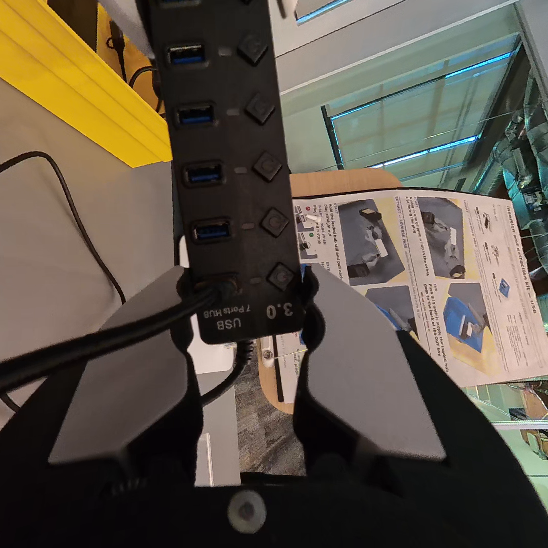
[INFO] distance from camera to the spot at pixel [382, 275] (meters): 0.461
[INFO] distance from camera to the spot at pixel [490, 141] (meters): 5.095
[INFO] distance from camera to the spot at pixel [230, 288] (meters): 0.125
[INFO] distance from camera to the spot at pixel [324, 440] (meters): 0.070
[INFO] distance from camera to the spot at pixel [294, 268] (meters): 0.134
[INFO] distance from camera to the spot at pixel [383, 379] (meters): 0.079
